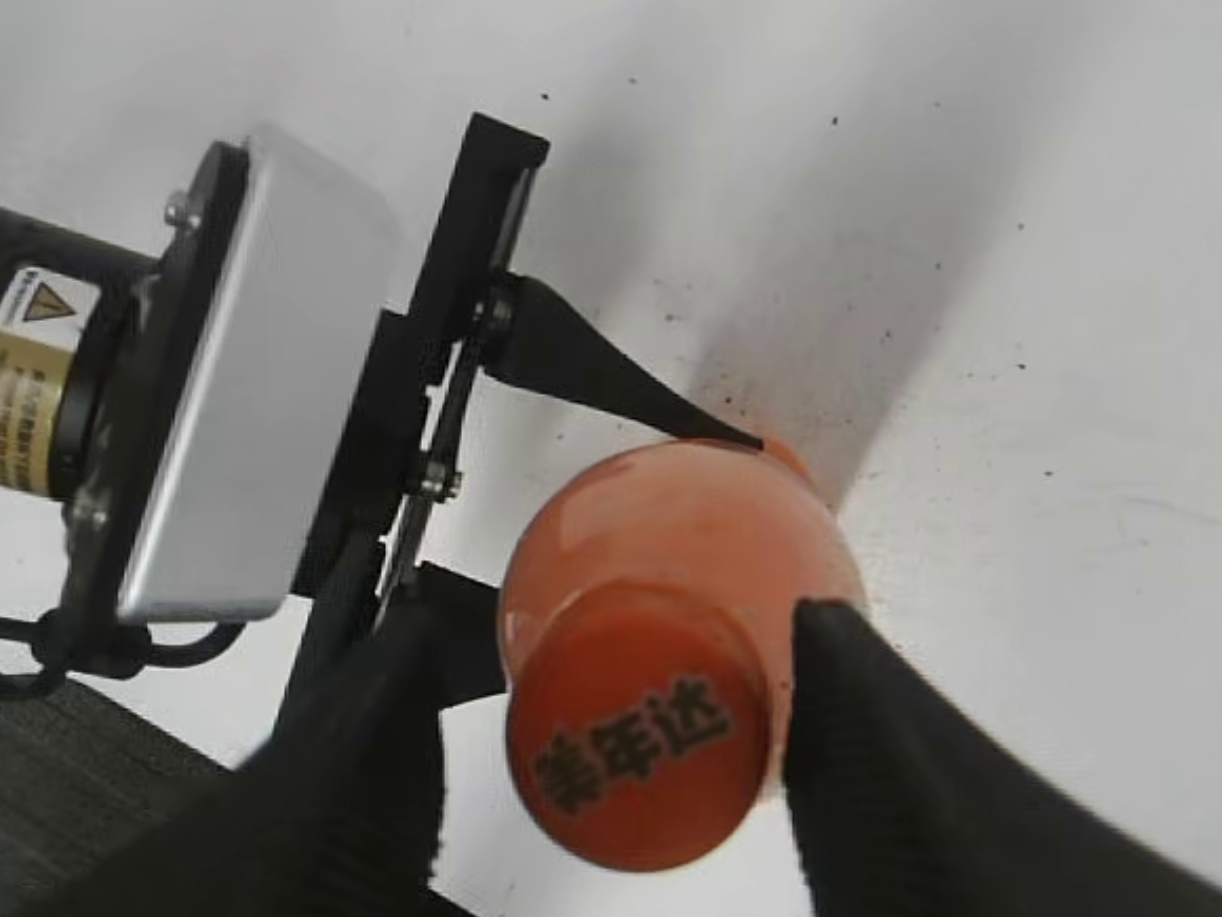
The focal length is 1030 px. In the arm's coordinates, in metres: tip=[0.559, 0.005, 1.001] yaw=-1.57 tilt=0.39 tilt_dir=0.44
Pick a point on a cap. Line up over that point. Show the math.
Cap: pixel (641, 751)
Going straight down, the gripper lands at: (615, 684)
Error right in the image ≈ 0.004 m
Error up in the image ≈ -0.003 m
Image right, in the arm's axes = (cos(yaw), sin(yaw)) = (cos(-1.57), sin(-1.57)) = (0.001, -1.000)
Image up, in the arm's axes = (-sin(yaw), cos(yaw)) = (1.000, 0.001)
Move = error right * image right + error up * image up = 0.004 * (0.001, -1.000) + (-0.003) * (1.000, 0.001) = (-0.003, -0.004) m
New position = tip + move = (0.559, 0.005) + (-0.003, -0.004) = (0.556, 0.001) m
Length of the move = sqrt((-0.003)^2 + (-0.004)^2) = 0.005 m
Lined up before the move (within 0.02 m)? 0.005 < 0.02, so yes
